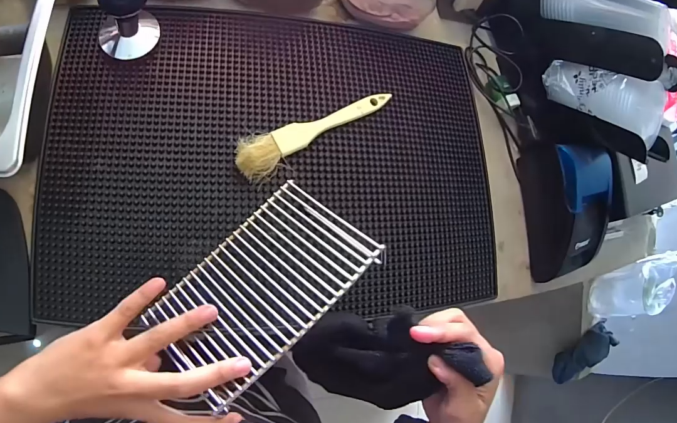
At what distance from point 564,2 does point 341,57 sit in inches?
11.20

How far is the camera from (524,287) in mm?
424

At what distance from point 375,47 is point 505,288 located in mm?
305

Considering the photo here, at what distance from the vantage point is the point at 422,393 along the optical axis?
0.260 meters

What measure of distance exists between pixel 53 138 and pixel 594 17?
1.925 ft

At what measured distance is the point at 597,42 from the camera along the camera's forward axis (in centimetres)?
47.3

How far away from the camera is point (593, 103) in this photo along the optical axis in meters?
0.338

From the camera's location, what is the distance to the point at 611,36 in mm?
470

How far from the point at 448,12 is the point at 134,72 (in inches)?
15.40

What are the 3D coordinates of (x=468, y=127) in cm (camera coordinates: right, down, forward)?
(15.2, -9.1, 41.9)

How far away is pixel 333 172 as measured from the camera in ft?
1.126

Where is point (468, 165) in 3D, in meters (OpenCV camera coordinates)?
(0.146, -0.047, 0.411)

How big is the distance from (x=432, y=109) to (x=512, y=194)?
0.475ft

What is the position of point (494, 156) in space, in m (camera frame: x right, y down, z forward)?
(0.187, -0.059, 0.426)

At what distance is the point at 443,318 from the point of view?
248mm

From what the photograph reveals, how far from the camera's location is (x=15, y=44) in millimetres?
168

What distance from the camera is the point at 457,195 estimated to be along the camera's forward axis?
395 mm

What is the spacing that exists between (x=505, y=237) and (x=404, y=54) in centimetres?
23.7
